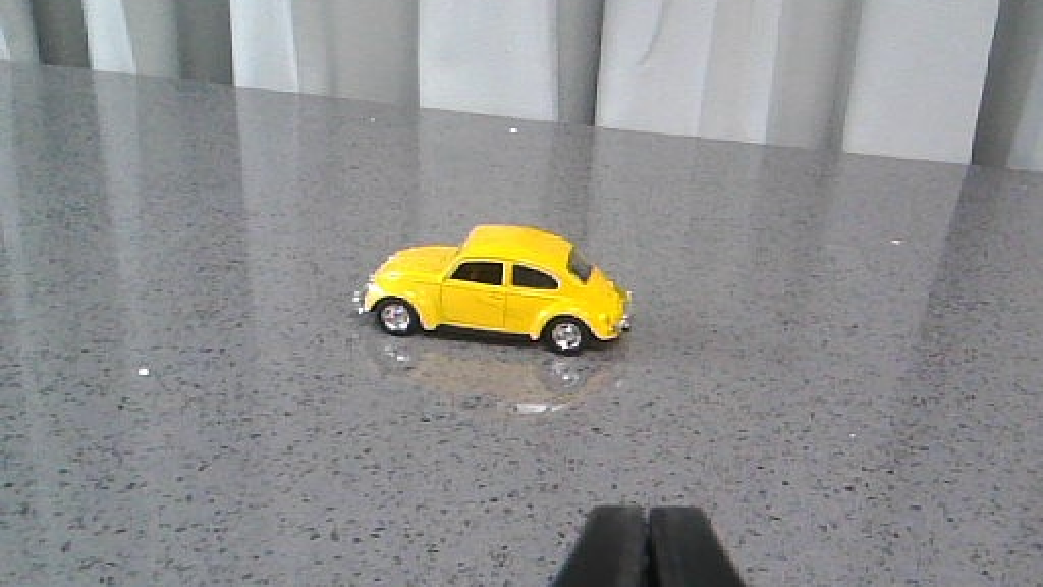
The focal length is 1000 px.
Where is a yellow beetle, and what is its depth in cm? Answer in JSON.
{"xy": [518, 278], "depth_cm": 39.9}
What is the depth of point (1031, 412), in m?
0.401
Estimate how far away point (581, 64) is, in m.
0.735
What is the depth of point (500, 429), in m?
0.351
